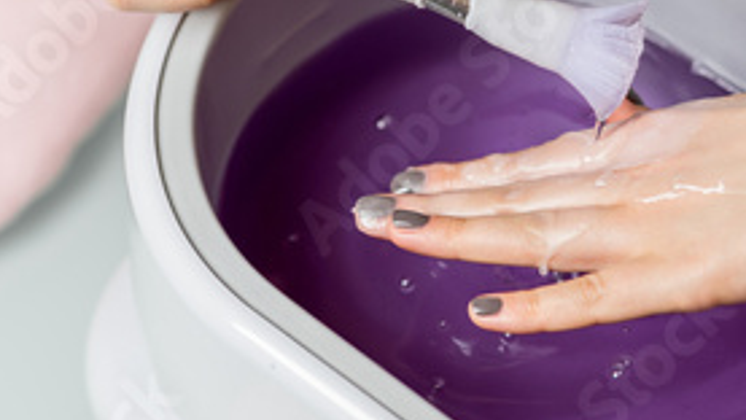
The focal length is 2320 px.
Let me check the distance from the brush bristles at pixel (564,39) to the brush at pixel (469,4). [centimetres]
Approximately 2.9 cm.
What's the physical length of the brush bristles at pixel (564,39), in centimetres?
Approximately 5.1 cm.
